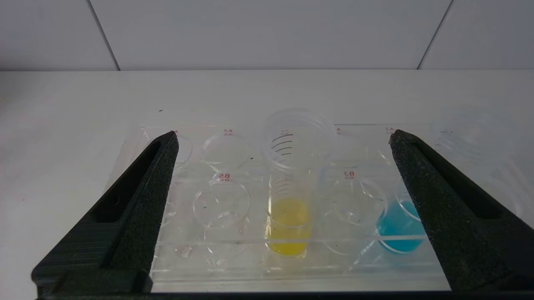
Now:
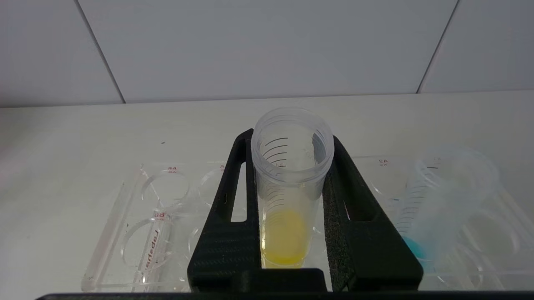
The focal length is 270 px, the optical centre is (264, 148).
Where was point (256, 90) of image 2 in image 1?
[255, 61]
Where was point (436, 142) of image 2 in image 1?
[434, 116]
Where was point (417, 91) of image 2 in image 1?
[418, 67]
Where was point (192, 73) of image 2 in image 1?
[190, 41]
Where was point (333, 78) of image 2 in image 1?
[334, 50]
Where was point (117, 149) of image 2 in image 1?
[113, 116]
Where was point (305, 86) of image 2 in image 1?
[306, 57]
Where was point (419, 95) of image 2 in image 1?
[419, 71]
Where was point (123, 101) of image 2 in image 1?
[118, 69]
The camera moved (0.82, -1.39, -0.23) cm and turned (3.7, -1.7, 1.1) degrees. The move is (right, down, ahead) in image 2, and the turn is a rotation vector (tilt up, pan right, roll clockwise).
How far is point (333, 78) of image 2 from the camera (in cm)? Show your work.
In image 1: (334, 50)
Lens distortion: small
Corrected for the turn = (334, 50) rotated by (-3.7, 1.7, -1.1) degrees = (339, 67)
Disparity in y = 67 − 78 = -11 px
Pixels from centre = 67 − 148 = -81 px
Depth = (focal length × move down − pixels from centre × move ahead) / disparity = (270 × (-1.39) − (-81) × (-0.23)) / (-11) = (-375.3 − 18.63) / (-11) = -393.93 / (-11) = 35.8 cm
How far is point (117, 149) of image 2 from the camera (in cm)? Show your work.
In image 1: (113, 116)
Lens distortion: small
Corrected for the turn = (113, 116) rotated by (-3.7, 1.7, -1.1) degrees = (124, 137)
Disparity in y = 137 − 149 = -12 px
Pixels from centre = 137 − 148 = -11 px
Depth = (focal length × move down − pixels from centre × move ahead) / disparity = (270 × (-1.39) − (-11) × (-0.23)) / (-12) = (-375.3 − 2.53) / (-12) = -377.83 / (-12) = 31.5 cm
